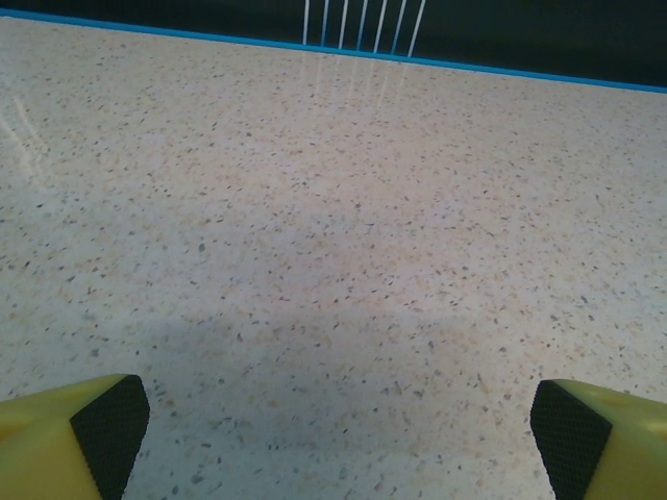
### What's the difference between how far the surface at (x=244, y=56) is and how far the surface at (x=596, y=250) is from the camera? (in cm)
The surface at (x=244, y=56) is 10.8 centimetres farther back.

### What's the difference between how far the surface at (x=414, y=120) is and how far the surface at (x=204, y=307) is from the camera? (in cm)
The surface at (x=414, y=120) is 13.1 centimetres farther back.

### What's the difference between how far the surface at (x=550, y=61) is and how far the surface at (x=200, y=123) is from the camera? (in cm)
The surface at (x=550, y=61) is 12.2 centimetres farther back.

### In this picture, how far from the camera is the surface at (x=413, y=430)? (in cm)
Around 16.7 centimetres.

### what's the real distance the surface at (x=413, y=430) to the surface at (x=414, y=120)
(in cm)
Roughly 23.9 centimetres in a straight line.

